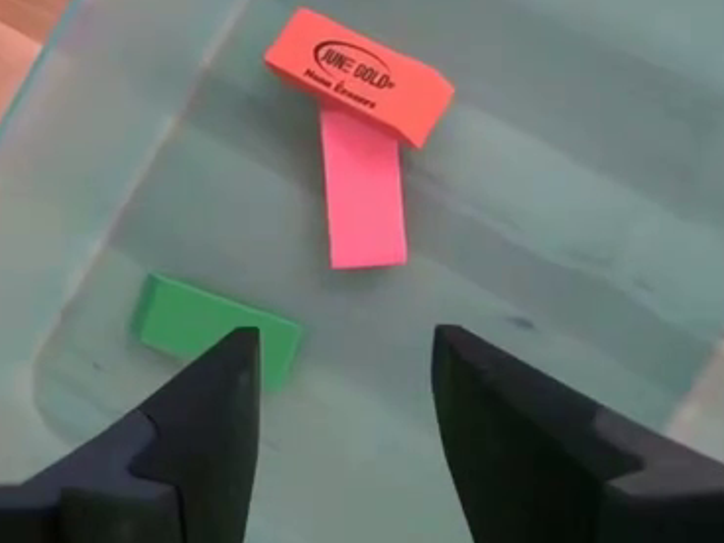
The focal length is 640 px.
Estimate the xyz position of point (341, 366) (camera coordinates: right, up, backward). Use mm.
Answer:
(-7, -28, -191)

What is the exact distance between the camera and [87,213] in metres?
0.186

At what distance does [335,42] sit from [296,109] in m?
0.023

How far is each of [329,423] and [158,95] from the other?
0.110 metres

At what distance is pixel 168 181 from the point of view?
0.187 meters

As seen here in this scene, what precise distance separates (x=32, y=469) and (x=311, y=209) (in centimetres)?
11.8

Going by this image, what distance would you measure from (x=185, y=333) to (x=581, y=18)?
145mm

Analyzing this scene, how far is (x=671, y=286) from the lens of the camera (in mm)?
190

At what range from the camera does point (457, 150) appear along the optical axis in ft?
0.618

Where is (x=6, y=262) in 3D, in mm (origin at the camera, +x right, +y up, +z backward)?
(-111, 3, -188)

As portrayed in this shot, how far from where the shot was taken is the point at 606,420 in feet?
0.247

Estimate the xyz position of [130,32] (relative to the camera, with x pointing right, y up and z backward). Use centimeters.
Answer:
(-7.0, 7.2, -18.2)

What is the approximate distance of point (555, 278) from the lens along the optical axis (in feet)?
0.624

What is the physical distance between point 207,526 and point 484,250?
0.444ft

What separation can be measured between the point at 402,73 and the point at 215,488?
13.1cm

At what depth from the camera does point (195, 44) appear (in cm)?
18.3

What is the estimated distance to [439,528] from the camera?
193 millimetres

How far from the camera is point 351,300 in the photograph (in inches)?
7.47
